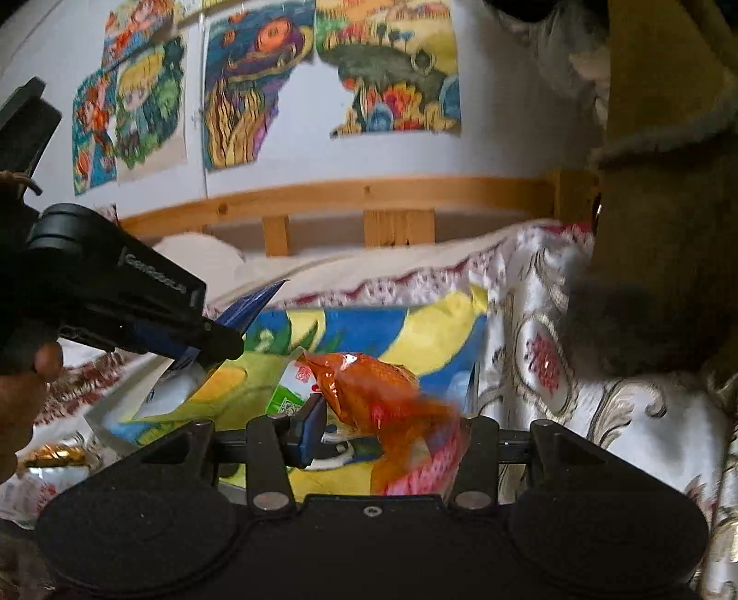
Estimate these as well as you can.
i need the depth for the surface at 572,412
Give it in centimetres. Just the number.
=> 19.7
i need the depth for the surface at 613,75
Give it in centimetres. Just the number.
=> 14.8
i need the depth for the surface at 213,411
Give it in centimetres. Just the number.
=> 29.6
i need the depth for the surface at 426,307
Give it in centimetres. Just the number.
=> 35.9
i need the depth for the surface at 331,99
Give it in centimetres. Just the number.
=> 55.2
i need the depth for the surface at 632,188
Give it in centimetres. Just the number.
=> 14.7
